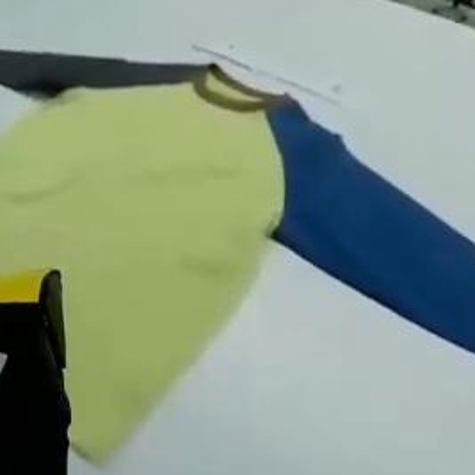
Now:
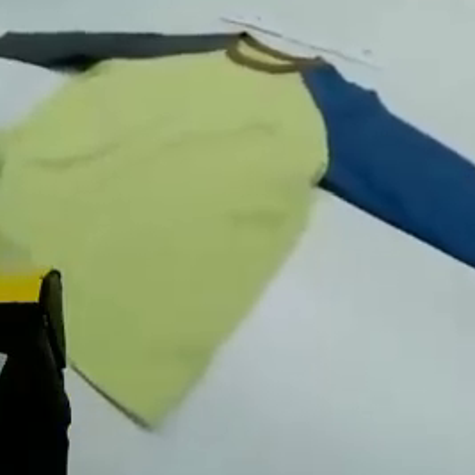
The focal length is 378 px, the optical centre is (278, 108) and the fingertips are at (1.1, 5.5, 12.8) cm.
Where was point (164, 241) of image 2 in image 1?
[116, 285]
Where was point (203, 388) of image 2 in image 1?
[150, 429]
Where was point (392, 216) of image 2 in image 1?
[345, 273]
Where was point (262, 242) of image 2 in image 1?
[211, 293]
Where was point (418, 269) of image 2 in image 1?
[370, 327]
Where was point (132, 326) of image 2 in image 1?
[83, 367]
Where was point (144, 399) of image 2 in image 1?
[93, 437]
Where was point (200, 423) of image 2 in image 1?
[146, 461]
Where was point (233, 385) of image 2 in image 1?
[181, 425]
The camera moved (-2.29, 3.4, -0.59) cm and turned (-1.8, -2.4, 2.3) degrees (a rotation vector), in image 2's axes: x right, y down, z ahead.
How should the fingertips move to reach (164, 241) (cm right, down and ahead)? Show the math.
In image 1: (116, 285)
Lens distortion: too large to triangulate
Estimated depth ≈ 26.2 cm
Right of the camera ≈ -8.6 cm
Down from the camera ≈ 10.0 cm
From the fingertips = (right, down, depth) - fingertips = (-8.6, 10.0, 26.2) - (1.1, 5.5, 12.8) = (-9.7, 4.5, 13.4) cm
Between the fingers? no
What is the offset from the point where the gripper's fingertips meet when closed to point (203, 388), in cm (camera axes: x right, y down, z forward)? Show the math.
In image 1: (150, 429)
Lens distortion: too large to triangulate
Estimated depth ≈ 17.4 cm
Right of the camera ≈ -4.4 cm
Down from the camera ≈ 16.6 cm
From the fingertips = (right, down, depth) - fingertips = (-4.4, 16.6, 17.4) - (1.1, 5.5, 12.8) = (-5.5, 11.1, 4.6) cm
Between the fingers? no
